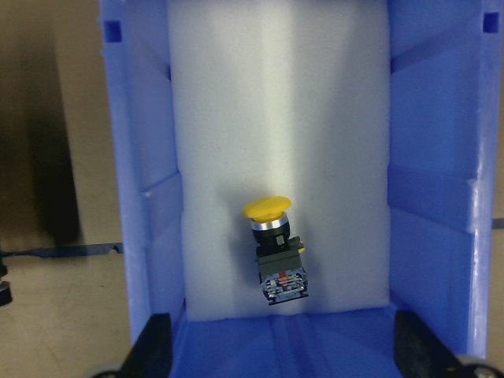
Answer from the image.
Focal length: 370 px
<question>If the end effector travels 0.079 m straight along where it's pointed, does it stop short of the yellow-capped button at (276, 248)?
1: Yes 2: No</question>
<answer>1: Yes</answer>
